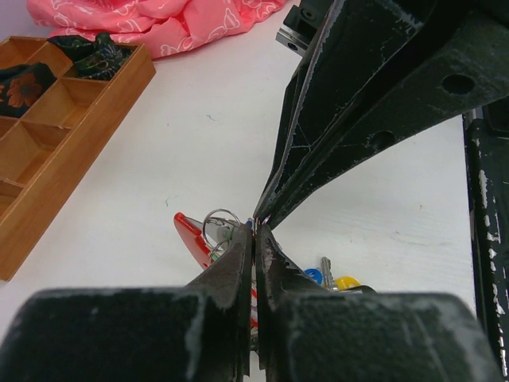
If the hand keeps moving straight where it points, how far until the fingertips are level with the brown wooden compartment tray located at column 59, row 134, in inches? The remaining forward travel before the fingers are even with the brown wooden compartment tray is 8.4 inches.
need to line the fingers up with the brown wooden compartment tray, which way, left or right? To line up with the brown wooden compartment tray, the gripper must shift left.
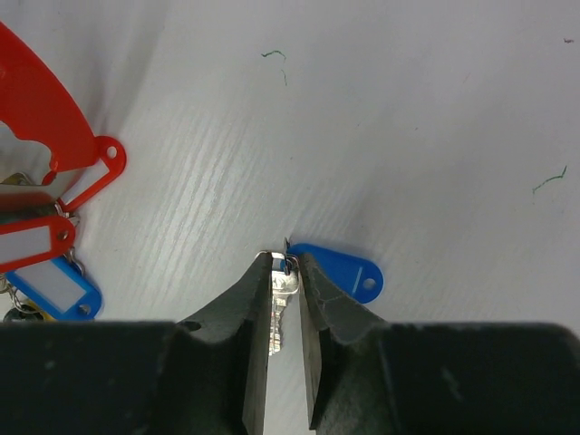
If the hand keeps moving straight where it points, how far until the fingertips are level with the curved red strap located at column 39, row 111, in inches? The remaining forward travel before the fingers are even with the curved red strap located at column 39, row 111 is 1.5 inches.
need to line the fingers up with the curved red strap located at column 39, row 111, which way, left or right? To line up with the curved red strap located at column 39, row 111, the gripper must shift left.
